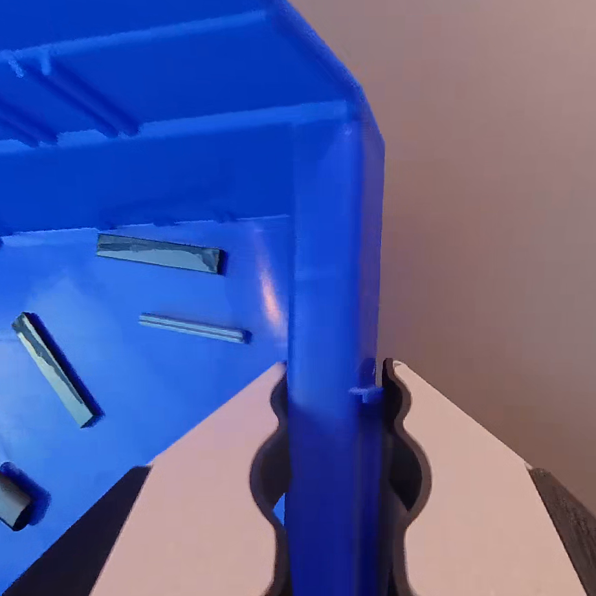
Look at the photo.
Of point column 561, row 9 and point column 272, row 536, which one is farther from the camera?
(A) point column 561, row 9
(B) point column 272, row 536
A
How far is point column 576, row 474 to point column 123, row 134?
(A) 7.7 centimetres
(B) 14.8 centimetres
B
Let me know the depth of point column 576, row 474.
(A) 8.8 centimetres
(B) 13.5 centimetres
B
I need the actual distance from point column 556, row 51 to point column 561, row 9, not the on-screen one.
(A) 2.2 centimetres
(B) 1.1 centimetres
B
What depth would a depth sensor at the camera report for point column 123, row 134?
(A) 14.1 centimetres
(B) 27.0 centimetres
A
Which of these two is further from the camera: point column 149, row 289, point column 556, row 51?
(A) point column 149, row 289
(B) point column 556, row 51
A
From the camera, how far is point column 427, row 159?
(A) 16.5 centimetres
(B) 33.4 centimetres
A
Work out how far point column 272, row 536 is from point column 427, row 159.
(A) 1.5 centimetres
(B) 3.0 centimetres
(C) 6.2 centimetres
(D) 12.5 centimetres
D
